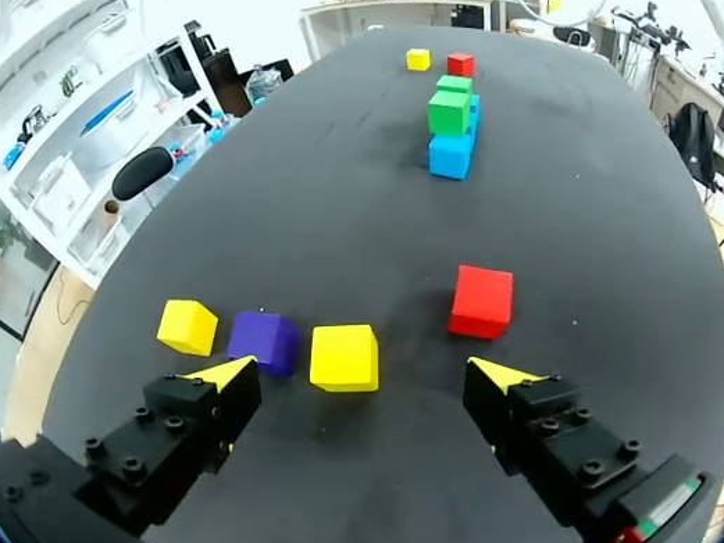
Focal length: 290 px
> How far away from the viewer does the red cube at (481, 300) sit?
About 14.2 cm
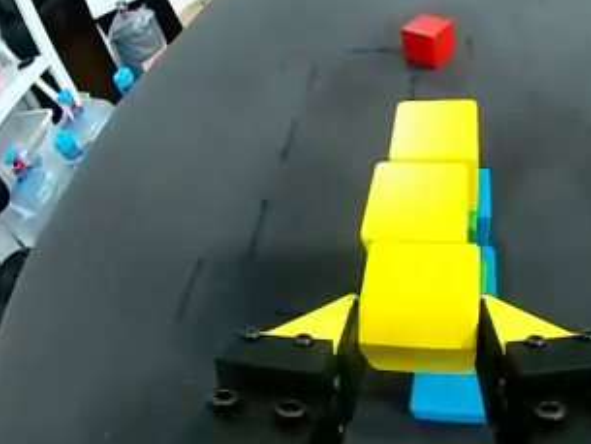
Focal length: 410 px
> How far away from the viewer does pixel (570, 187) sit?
About 19.4 cm
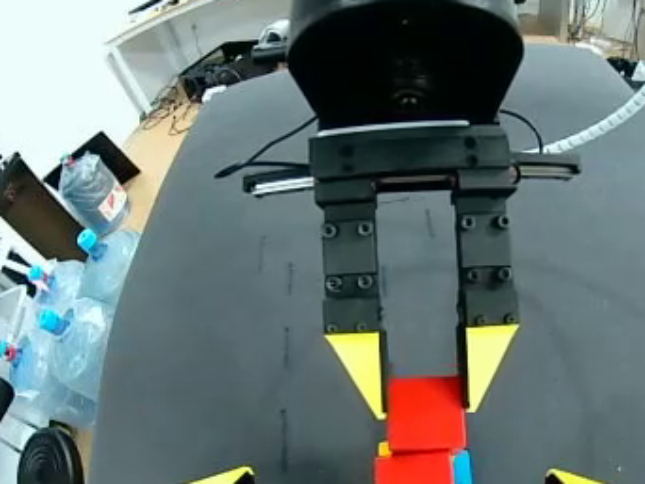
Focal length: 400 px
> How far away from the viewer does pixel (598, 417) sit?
About 20.7 cm
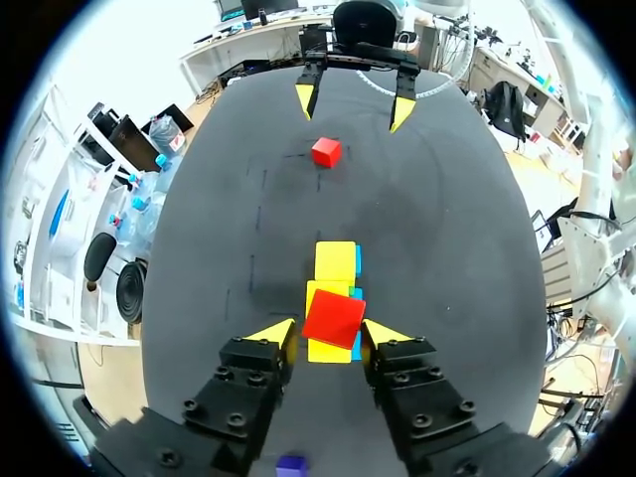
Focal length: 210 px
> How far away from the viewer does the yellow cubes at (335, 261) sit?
About 15.6 cm
